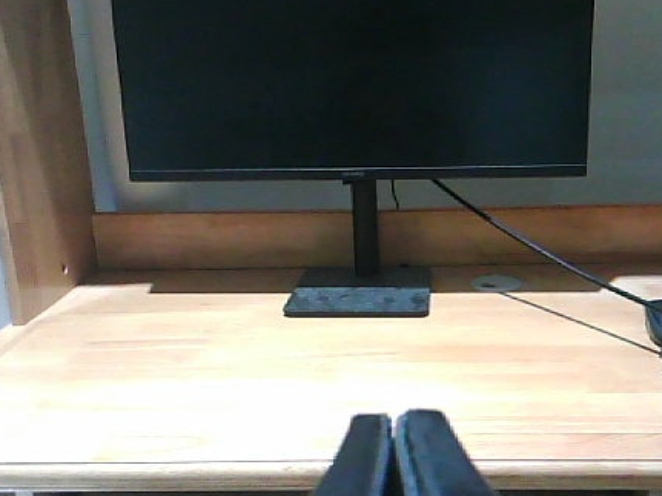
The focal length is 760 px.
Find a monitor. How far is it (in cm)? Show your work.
Pixel: (357, 60)
Edges: (125, 124), (587, 124)
Span in the image = 587 - 125 = 462 px
Actual span ≈ 52.6 cm
Depth = focal length * actual span / span in the image = 760 * 52.6 / 462 = 86.5 cm
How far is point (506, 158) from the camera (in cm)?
87.8
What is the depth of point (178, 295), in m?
0.968
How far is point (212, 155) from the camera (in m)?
0.891
